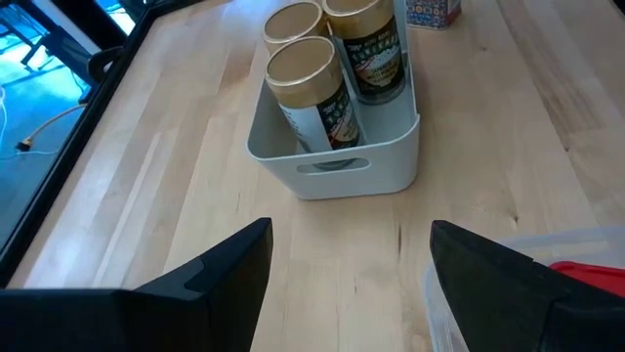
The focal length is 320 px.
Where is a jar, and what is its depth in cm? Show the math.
Location: (298, 20)
Endpoints: (262, 33), (325, 16)
Size in the image = sqrt((325 - 262)^2 + (33 - 16)^2) = 65 px
Physical size ≈ 5.8 cm
Distance = focal length * physical size / size in the image = 320 * 5.8 / 65 = 28.6 cm
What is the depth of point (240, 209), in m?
0.335
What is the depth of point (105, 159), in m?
0.470
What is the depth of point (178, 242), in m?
0.341
